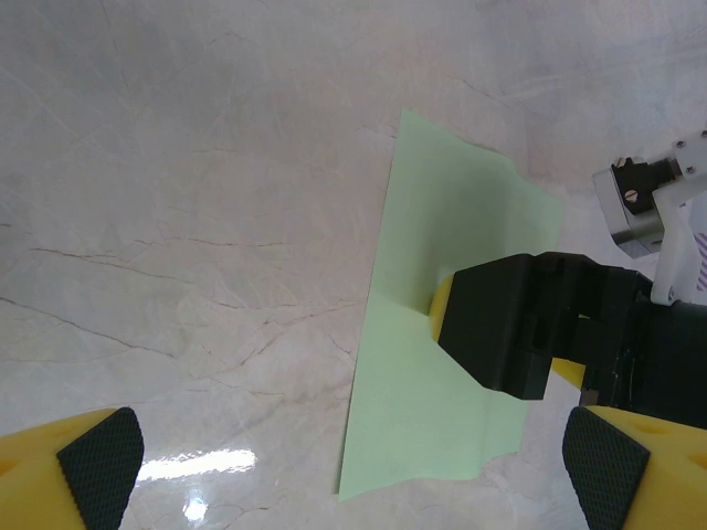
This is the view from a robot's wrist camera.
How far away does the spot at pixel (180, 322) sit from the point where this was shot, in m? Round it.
0.15 m.
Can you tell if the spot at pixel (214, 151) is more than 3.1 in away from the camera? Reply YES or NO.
YES.
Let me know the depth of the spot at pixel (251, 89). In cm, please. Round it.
16 cm.
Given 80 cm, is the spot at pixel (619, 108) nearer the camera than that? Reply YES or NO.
YES.
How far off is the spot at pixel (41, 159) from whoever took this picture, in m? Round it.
0.12 m.
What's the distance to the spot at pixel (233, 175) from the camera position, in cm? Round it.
16 cm.
